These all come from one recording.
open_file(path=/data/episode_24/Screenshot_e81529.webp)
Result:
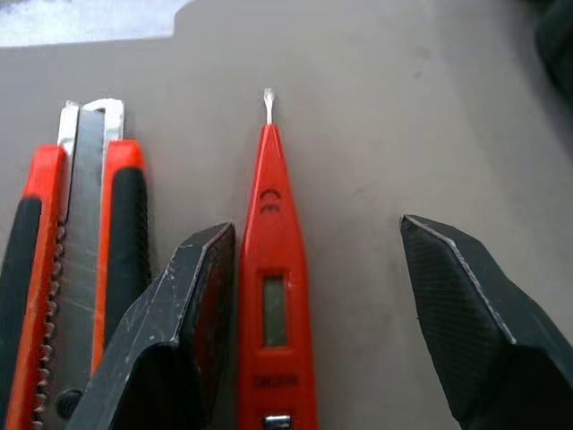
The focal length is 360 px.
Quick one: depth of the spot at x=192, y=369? Approximately 6.2 cm.
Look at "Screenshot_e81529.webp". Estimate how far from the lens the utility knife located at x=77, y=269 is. Estimated at 9.1 cm.
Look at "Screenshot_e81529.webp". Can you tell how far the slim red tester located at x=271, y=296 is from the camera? I'd estimate 8.2 cm.
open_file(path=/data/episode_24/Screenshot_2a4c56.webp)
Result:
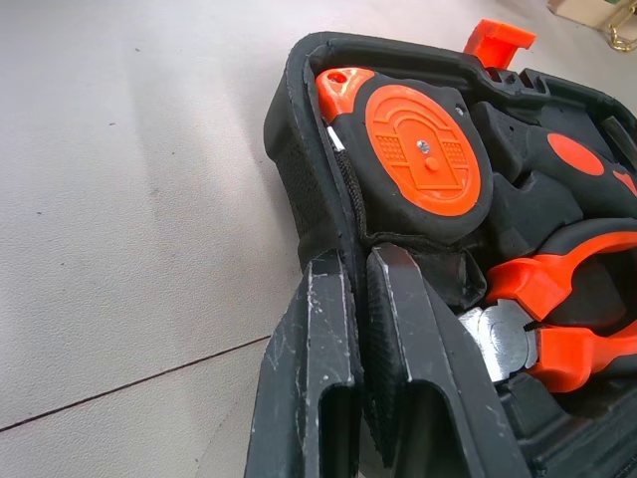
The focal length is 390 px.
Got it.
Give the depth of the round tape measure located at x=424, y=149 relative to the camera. That's 11.7 cm.
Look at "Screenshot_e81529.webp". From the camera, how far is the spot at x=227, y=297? 9.2 cm, roughly.
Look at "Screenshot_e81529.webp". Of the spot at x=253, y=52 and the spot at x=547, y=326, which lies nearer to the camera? The spot at x=547, y=326, I think.
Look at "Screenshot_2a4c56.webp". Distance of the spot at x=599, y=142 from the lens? About 19.4 cm.
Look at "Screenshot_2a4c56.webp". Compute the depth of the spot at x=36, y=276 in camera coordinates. The camera is 10.1 cm from the spot at x=36, y=276.
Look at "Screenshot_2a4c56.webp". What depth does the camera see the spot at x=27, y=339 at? About 9.5 cm from the camera.
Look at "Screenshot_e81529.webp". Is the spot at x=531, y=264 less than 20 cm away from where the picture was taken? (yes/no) yes
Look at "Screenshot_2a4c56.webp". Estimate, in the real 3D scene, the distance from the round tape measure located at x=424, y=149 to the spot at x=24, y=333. Estimated: 11.7 cm.
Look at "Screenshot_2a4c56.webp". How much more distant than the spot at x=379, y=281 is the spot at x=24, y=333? 2.0 cm, approximately.
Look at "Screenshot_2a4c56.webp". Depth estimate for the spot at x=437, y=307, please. About 7.0 cm.
